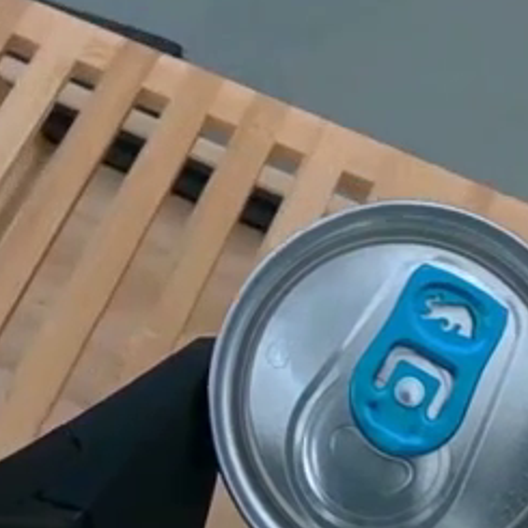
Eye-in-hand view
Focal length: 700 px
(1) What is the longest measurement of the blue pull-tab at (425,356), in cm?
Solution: 2.5 centimeters
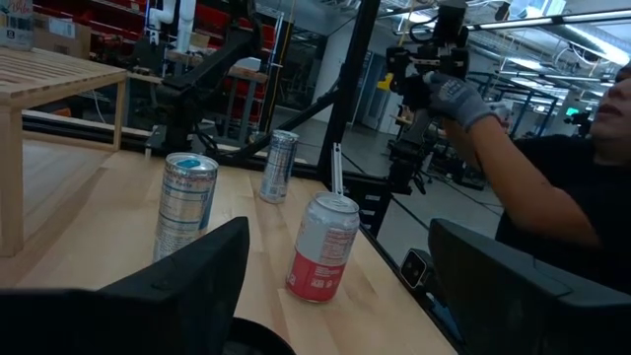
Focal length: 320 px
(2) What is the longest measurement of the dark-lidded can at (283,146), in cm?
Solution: 14.2 centimeters
